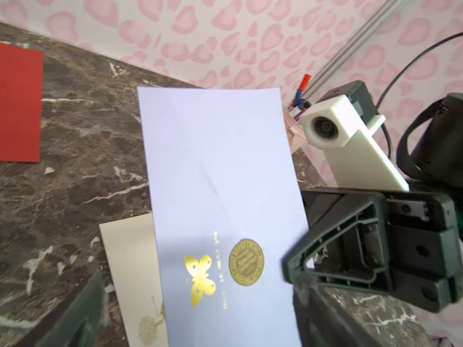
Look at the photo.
- fingers-to-gold butterfly vertical offset, tool frame: down: 1.3 in
- fingertip move to the lilac envelope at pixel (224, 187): right: 0.7 in; up: 0.2 in; forward: 2.3 in
- sideways alignment to the gold seal: right: 1.2 in
